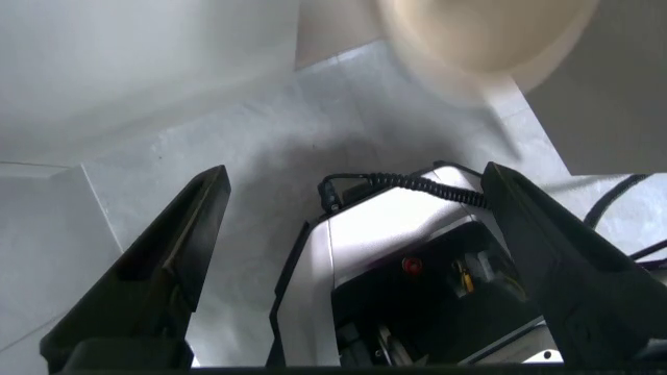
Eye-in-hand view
Is point 466,183 more than 700 millimeters from where the picture was taken?
no
What is the depth value of point 618,49?
Approximately 434 millimeters.
How far from point 618,49 is point 466,183?
254 millimeters or so.
